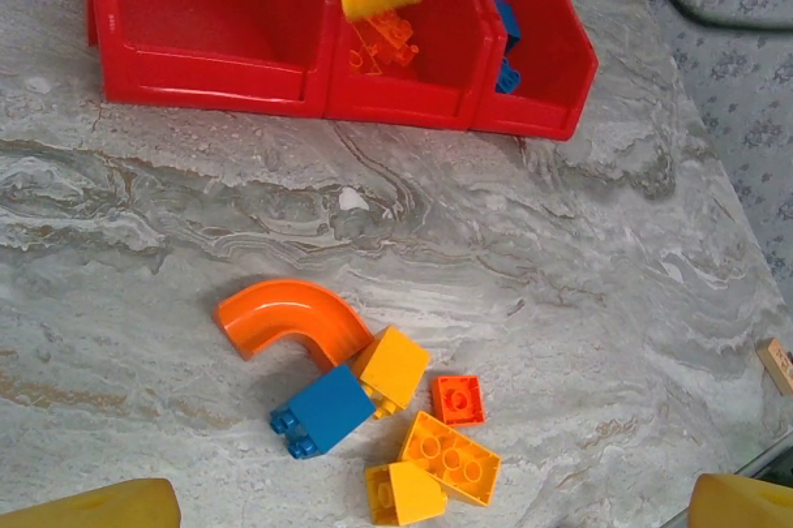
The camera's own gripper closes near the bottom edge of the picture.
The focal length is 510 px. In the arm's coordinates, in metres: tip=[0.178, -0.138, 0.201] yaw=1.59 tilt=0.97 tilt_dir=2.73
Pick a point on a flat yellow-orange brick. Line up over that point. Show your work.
Flat yellow-orange brick: at (450, 456)
Spot straight below the gripper: (225, 519)
Error right in the picture ~ 0.122 m
Error up in the picture ~ 0.037 m
Picture right, in the arm's axes = (cos(yaw), sin(yaw)) = (cos(1.59), sin(1.59)) = (-0.019, 1.000)
Picture up, in the arm's axes = (-sin(yaw), cos(yaw)) = (-1.000, -0.019)
Move = error right * picture right + error up * picture up = 0.122 * (-0.019, 1.000) + 0.037 * (-1.000, -0.019) = (-0.039, 0.121) m
New position = tip + move = (0.178, -0.138) + (-0.039, 0.121) = (0.139, -0.017) m
Distance to move = sqrt((-0.039)**2 + 0.121**2) = 0.127 m
Lined up to begin with (within 0.02 m)? 0.127 >= 0.02, so no
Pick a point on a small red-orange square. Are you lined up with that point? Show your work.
Small red-orange square: at (457, 400)
Spot straight below the gripper: (225, 519)
Error right in the picture ~ 0.133 m
Error up in the picture ~ 0.073 m
Picture right, in the arm's axes = (cos(yaw), sin(yaw)) = (cos(1.59), sin(1.59)) = (-0.019, 1.000)
Picture up, in the arm's axes = (-sin(yaw), cos(yaw)) = (-1.000, -0.019)
Move = error right * picture right + error up * picture up = 0.133 * (-0.019, 1.000) + 0.073 * (-1.000, -0.019) = (-0.076, 0.132) m
New position = tip + move = (0.178, -0.138) + (-0.076, 0.132) = (0.102, -0.006) m
Distance to move = sqrt((-0.076)**2 + 0.132**2) = 0.152 m
Lined up (within 0.02 m)? 0.152 >= 0.02, so no
